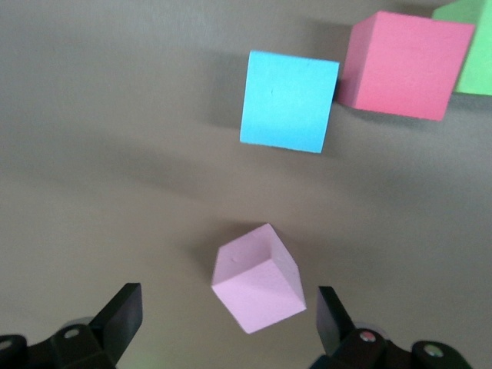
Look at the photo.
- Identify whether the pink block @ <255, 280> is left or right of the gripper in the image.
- right
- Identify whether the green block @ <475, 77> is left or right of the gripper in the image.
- right
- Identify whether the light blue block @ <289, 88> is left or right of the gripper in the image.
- right
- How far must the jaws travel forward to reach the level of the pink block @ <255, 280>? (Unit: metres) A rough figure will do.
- 0.07 metres
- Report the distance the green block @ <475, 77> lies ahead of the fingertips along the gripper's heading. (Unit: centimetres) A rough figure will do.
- 4 centimetres
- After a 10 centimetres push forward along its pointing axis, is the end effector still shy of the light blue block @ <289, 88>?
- nope
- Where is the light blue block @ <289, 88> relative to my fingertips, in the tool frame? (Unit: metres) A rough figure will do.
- 0.04 metres right; 0.12 metres up; 0.05 metres forward
